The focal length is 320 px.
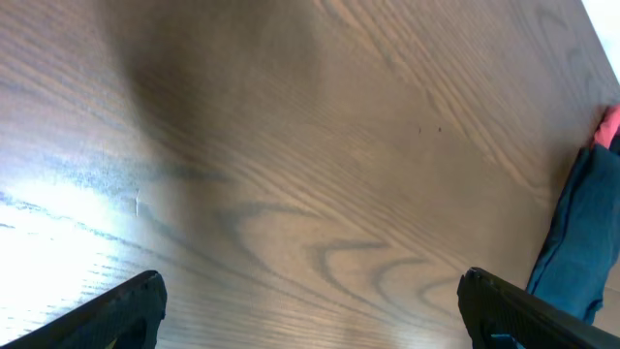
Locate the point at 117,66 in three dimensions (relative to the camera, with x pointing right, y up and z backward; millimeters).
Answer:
(-138, 77, -221)

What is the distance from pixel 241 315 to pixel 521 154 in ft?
1.669

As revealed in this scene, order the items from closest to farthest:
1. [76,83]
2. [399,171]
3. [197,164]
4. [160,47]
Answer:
[76,83] < [160,47] < [197,164] < [399,171]

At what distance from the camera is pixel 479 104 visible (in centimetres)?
44.4

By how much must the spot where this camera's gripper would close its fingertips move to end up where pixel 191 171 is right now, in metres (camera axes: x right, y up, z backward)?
(-0.098, 0.037, -0.162)

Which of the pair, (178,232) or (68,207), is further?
(178,232)

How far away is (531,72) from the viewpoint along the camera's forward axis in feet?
1.649

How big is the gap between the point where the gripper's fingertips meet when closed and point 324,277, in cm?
26.4

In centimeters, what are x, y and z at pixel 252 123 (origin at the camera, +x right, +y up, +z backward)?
(-5.3, 4.6, -27.8)

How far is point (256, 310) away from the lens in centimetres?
30.9

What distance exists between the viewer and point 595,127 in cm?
66.6

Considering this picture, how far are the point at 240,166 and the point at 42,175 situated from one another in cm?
13.7

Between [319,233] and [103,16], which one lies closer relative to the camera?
[103,16]

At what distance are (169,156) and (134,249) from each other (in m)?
0.078

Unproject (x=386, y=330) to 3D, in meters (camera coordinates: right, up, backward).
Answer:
(0.098, -0.205, -0.416)

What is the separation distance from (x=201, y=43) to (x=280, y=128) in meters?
0.095

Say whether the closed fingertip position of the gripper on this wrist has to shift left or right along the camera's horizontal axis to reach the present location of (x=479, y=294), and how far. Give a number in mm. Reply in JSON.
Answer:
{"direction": "right", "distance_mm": 46}

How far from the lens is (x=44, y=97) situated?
203 millimetres

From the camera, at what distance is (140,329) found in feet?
0.278

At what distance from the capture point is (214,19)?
0.248 meters

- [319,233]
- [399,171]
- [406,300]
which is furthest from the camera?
[406,300]

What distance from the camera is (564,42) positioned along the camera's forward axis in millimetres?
541

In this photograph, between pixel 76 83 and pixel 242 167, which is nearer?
pixel 76 83

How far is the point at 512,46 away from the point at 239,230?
0.472 meters

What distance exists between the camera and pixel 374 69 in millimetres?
338

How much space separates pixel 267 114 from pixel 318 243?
145mm

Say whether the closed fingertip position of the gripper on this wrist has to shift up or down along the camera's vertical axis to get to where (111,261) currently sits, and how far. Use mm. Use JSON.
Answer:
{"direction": "down", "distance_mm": 32}
